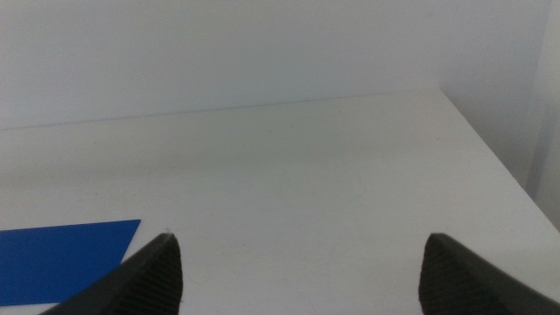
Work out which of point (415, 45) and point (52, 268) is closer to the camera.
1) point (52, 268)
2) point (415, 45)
1)
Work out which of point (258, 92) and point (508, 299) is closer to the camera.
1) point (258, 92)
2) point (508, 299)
2)
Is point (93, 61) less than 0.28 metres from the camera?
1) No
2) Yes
1)
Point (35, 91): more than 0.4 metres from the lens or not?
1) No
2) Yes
2)
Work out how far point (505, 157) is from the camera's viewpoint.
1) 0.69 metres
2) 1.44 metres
1)
